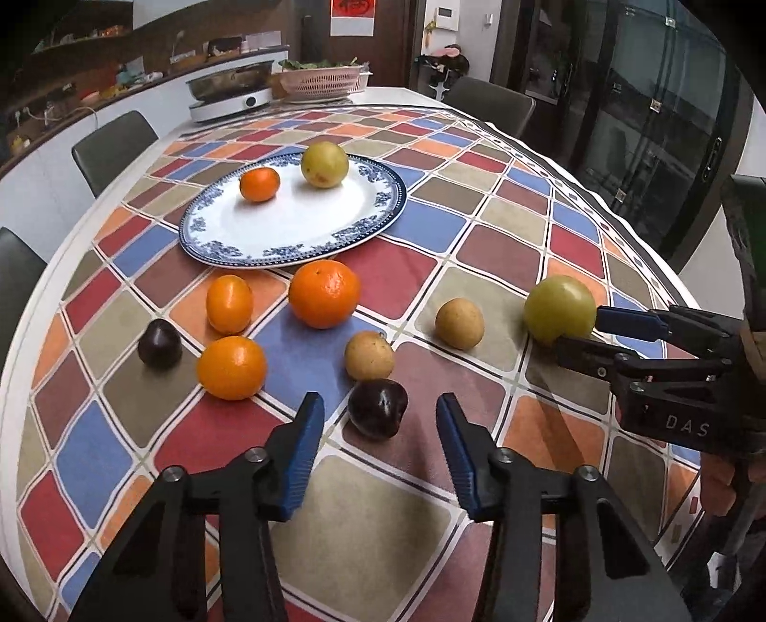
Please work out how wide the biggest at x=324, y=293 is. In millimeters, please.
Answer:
38 millimeters
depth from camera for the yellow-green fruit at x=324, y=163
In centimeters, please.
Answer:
24.0 centimeters
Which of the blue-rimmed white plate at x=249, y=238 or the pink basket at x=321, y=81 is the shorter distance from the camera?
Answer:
the blue-rimmed white plate
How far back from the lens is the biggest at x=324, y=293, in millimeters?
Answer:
148 millimeters
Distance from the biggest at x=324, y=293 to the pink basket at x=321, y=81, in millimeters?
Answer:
713 millimeters
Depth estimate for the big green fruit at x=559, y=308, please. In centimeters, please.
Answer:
14.5 centimeters
